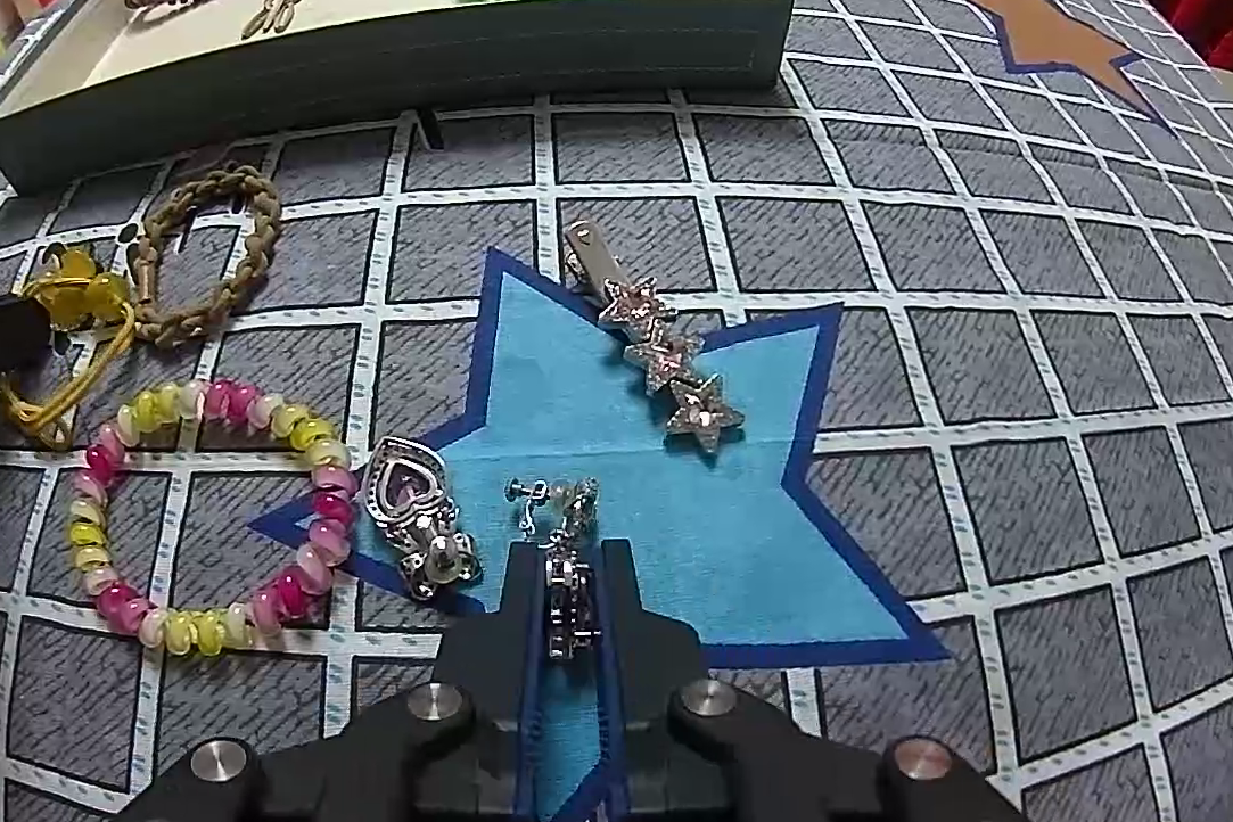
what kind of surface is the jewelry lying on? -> a gray and white checked cloth
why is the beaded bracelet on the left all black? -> it isn't black, its beads are pink, yellow and whitish.
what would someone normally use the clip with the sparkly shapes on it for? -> it's normally used to hold hair in place and decorate it.
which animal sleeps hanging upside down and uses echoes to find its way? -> a bat
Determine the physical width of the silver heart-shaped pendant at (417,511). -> 1.6 centimeters.
